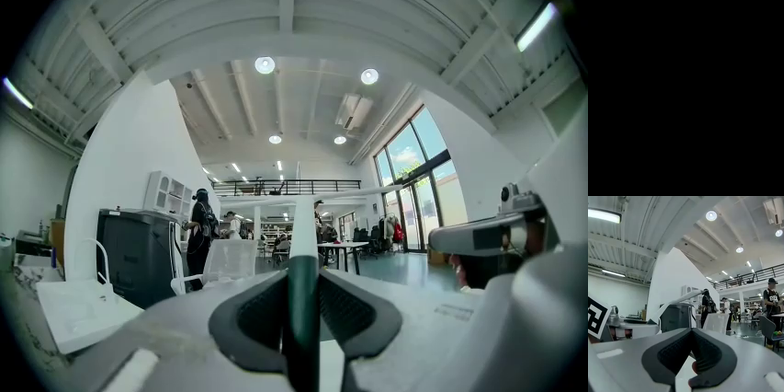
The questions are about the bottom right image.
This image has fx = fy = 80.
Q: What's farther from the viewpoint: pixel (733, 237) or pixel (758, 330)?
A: Pixel (733, 237).
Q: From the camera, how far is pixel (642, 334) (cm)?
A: 16 cm.
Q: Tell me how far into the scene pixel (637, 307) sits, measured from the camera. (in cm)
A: 408 cm.
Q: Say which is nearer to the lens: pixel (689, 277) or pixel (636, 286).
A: Pixel (689, 277).
